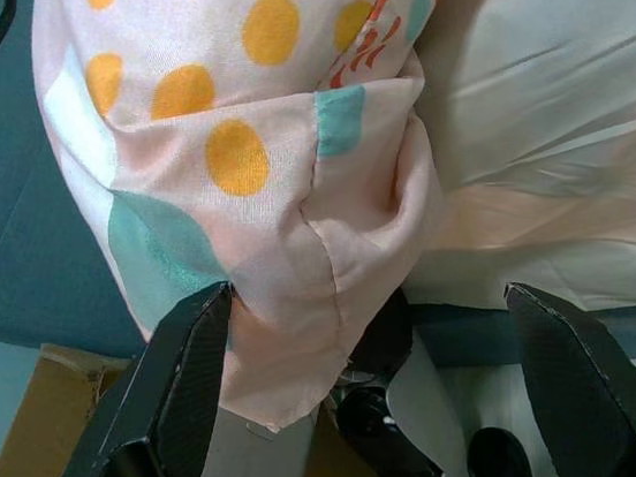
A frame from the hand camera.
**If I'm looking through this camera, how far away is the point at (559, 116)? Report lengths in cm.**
18.0 cm

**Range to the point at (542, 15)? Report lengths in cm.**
15.5 cm

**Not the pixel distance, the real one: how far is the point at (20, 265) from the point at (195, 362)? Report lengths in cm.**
50.3 cm

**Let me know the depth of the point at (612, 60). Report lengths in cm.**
15.7 cm

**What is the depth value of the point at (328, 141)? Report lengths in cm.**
10.5 cm

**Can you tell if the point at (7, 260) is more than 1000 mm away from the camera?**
no

